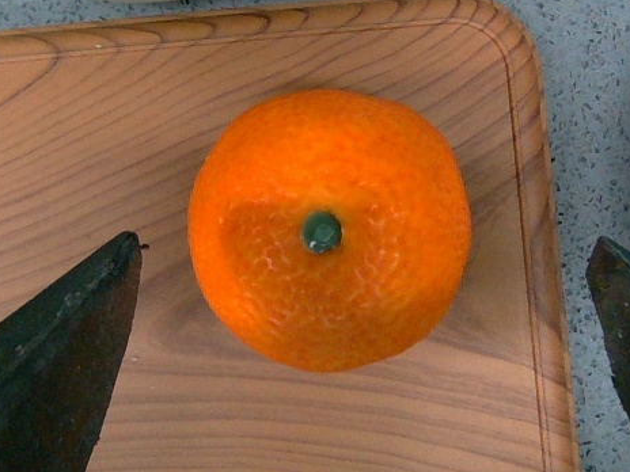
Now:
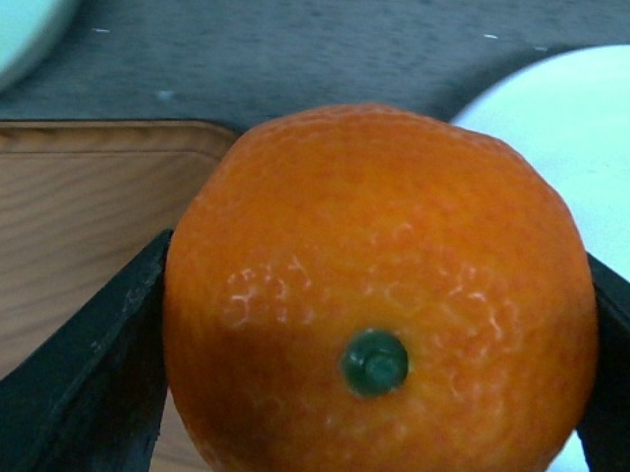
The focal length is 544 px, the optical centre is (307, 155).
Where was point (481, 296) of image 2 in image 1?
moved
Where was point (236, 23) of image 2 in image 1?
out of view
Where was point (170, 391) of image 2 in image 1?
on the gripper
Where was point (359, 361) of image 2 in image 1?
moved
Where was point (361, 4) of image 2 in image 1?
out of view
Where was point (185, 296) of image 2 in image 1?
on the gripper
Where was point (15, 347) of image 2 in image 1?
hidden
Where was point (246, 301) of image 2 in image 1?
moved
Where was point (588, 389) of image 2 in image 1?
on the gripper
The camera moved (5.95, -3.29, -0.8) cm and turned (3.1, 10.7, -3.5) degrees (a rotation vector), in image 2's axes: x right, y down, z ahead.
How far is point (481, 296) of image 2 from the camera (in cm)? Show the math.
Same point in image 1: it moved, so can't triangulate
Depth by eye ≈ 6.9 cm
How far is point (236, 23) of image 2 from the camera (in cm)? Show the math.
Same point in image 1: out of view, so can't triangulate
Depth by eye ≈ 22.2 cm
